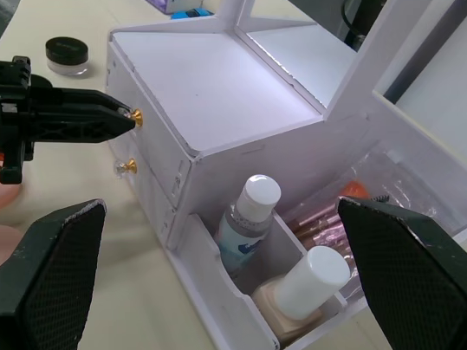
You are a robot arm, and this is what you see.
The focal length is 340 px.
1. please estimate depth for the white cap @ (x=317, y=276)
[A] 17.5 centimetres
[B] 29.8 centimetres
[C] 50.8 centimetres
[A]
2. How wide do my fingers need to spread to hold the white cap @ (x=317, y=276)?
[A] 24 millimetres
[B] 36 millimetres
[A]
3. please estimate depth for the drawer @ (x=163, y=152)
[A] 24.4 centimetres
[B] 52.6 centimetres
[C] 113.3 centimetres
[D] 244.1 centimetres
[A]
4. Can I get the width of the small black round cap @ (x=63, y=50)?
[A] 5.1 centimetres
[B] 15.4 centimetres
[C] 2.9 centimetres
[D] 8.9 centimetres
[A]
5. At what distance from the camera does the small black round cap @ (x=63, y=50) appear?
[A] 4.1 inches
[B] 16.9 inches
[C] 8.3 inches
[B]
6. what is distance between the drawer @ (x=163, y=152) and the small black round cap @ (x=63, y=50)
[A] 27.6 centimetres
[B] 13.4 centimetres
[A]
